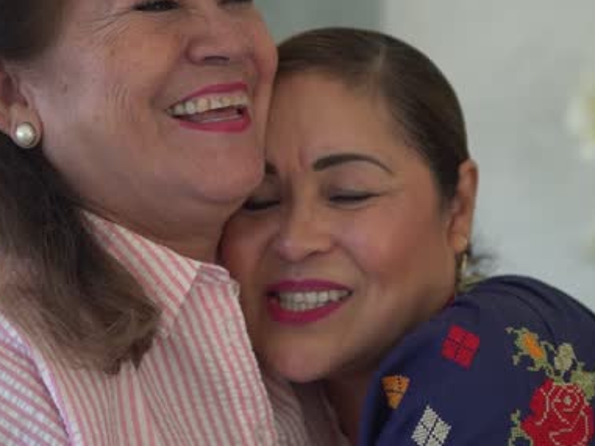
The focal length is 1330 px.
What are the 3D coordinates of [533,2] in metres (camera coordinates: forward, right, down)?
(2.22, 0.40, -0.37)

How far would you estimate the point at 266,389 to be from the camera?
1.22 meters

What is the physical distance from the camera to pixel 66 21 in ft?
3.61

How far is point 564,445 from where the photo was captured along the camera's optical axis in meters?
1.00

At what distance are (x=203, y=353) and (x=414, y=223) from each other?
9.3 inches

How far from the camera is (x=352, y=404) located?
1302 mm

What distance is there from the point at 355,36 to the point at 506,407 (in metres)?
0.43

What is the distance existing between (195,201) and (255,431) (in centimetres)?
20

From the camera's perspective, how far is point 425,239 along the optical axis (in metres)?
1.24

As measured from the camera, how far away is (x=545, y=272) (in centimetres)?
229

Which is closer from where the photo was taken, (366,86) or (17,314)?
(17,314)

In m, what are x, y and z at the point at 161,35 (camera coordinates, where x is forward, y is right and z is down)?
(1.12, -0.11, -0.16)

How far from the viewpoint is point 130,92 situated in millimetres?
1109

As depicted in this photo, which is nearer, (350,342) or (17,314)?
(17,314)

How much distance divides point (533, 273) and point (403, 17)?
0.50 m

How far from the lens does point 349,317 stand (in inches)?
47.1

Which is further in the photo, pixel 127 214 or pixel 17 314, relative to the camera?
pixel 127 214

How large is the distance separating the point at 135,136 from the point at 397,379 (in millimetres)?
297

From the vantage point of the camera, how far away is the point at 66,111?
44.1 inches

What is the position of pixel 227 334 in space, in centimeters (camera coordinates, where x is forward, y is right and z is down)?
(113, -6, 9)

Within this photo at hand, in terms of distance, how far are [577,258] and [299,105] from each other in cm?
119
